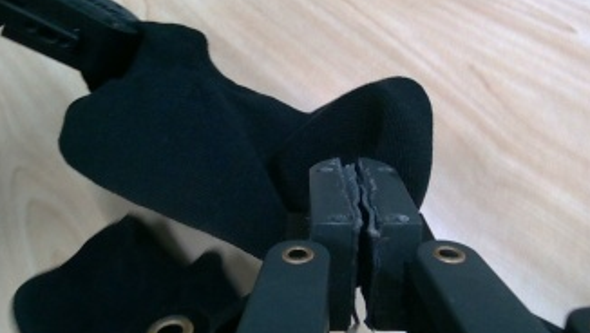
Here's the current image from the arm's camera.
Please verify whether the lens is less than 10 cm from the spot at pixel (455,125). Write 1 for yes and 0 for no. 0
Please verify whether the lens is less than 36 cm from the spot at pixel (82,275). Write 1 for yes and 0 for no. 1
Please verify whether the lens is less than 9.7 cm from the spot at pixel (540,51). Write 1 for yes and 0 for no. 0
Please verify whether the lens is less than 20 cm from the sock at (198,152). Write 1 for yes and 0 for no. 1
